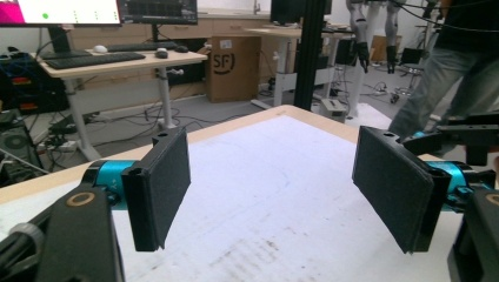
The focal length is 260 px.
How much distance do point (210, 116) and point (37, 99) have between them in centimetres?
150.7

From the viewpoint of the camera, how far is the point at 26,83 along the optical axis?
213.5 centimetres

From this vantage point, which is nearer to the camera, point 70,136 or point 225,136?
point 225,136

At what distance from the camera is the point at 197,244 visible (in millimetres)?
285

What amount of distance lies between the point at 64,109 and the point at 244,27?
2.055 metres

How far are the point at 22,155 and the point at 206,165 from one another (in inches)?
56.03

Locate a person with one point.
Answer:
[459, 75]

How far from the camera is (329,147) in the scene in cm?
50.0

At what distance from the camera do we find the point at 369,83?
11.039 ft

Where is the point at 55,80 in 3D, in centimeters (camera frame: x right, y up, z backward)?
(-172.5, 53.8, -225.3)

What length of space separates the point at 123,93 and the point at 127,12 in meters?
0.516

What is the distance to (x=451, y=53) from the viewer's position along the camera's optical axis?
1203mm

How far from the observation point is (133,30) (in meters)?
2.203

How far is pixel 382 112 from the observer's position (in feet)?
8.380

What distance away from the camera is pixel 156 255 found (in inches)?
10.58

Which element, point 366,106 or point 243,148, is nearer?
point 243,148

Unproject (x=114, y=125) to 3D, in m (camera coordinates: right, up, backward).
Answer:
(-1.123, 0.130, -2.115)

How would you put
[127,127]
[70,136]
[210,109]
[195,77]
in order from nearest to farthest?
[70,136] → [127,127] → [210,109] → [195,77]
